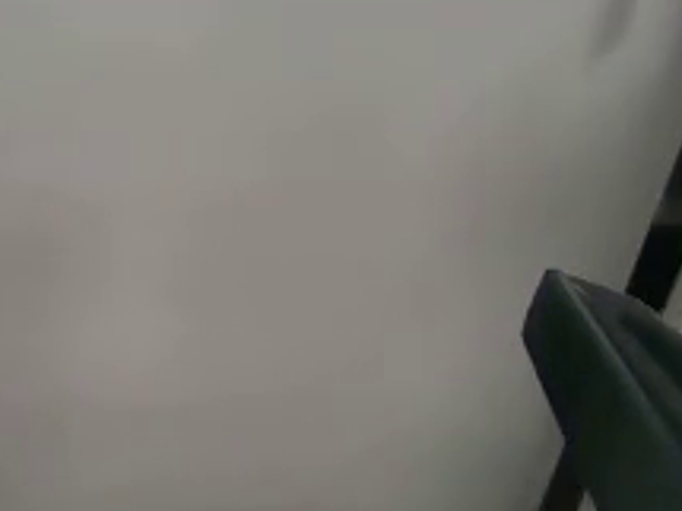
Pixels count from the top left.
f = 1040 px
| sensor-to-point x=71, y=369 distance | 0.586 m |
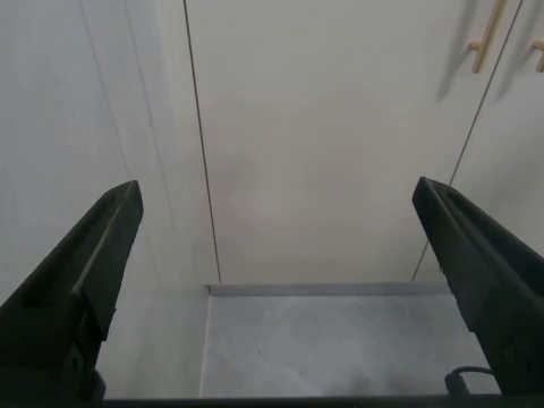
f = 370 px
| sensor-to-point x=286, y=79 distance | 0.462 m |
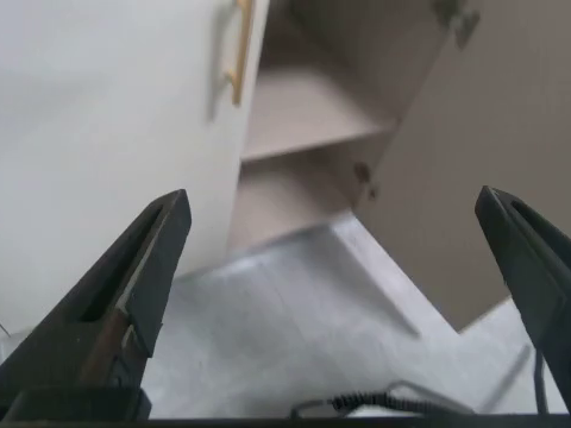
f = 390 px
| sensor-to-point x=333, y=251 distance | 1.067 m |
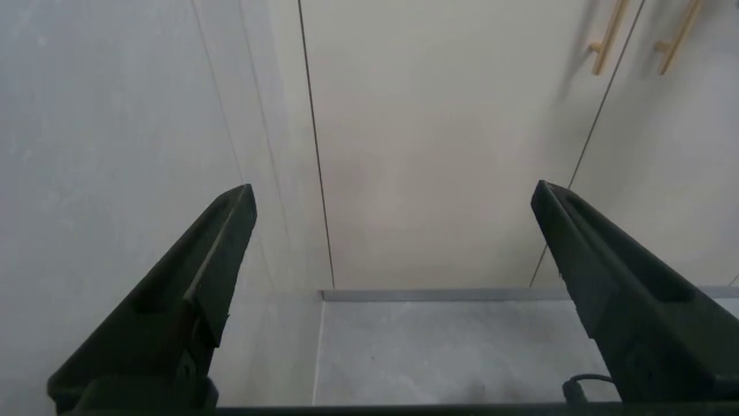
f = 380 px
| sensor-to-point x=490, y=34 distance | 0.426 m |
